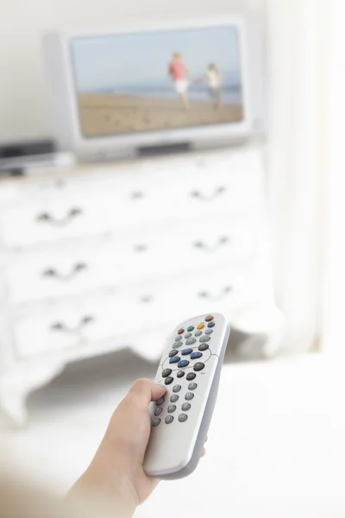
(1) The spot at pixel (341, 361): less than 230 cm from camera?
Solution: nope
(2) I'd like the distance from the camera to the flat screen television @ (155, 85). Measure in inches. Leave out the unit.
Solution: 128.6
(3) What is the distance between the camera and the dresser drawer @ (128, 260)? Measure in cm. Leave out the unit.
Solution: 324.1
